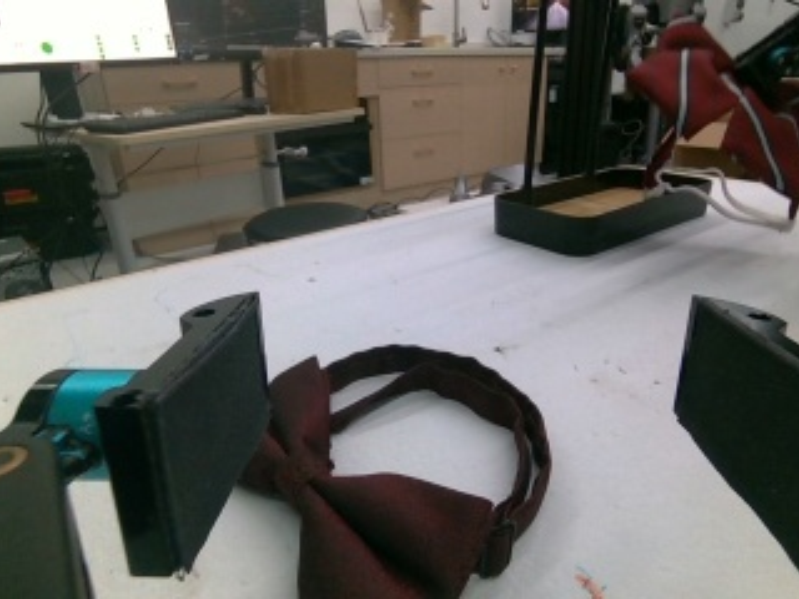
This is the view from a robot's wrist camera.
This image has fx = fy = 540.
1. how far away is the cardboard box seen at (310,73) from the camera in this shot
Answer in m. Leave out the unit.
1.58
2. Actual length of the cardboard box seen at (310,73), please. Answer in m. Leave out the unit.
0.26
